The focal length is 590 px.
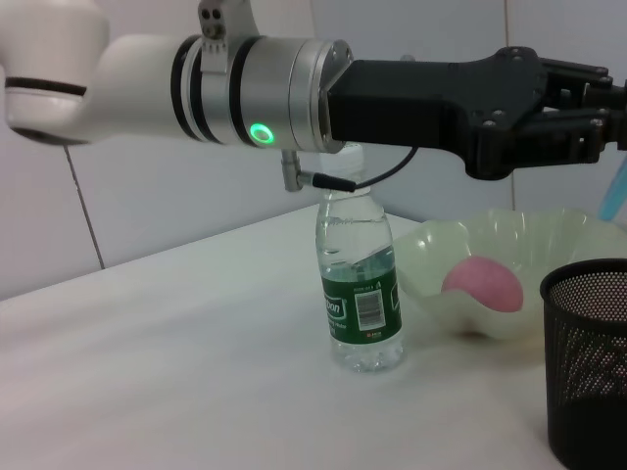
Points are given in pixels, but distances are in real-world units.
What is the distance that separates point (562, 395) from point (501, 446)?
6.2 cm

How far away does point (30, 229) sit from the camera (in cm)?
78.7

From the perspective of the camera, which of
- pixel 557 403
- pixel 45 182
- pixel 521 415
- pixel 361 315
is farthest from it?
pixel 45 182

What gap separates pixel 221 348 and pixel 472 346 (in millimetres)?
227

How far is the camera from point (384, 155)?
852 mm

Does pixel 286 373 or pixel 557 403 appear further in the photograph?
pixel 286 373

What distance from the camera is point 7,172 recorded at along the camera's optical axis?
0.759m

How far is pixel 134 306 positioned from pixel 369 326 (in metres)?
0.336

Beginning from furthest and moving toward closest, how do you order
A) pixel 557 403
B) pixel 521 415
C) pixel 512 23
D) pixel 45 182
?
pixel 45 182 > pixel 512 23 > pixel 521 415 > pixel 557 403

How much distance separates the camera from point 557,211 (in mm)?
581

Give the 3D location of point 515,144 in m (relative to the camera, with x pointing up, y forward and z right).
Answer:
(0.043, 0.276, 0.090)

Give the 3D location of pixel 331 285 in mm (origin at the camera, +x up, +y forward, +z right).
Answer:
(-38, 459, 9)

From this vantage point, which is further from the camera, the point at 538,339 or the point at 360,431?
the point at 538,339

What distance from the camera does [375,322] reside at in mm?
459

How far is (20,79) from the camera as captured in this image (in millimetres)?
357

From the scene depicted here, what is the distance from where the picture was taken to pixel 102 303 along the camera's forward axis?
710 mm

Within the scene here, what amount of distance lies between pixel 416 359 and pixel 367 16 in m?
0.489

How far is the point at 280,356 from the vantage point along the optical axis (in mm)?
521

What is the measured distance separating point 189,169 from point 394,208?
0.306 meters

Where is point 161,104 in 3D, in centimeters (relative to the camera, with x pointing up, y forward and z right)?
(7.5, 33.7, -9.0)

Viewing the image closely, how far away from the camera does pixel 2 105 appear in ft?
2.433

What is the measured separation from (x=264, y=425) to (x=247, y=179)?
544 millimetres

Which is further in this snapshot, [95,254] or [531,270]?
[95,254]
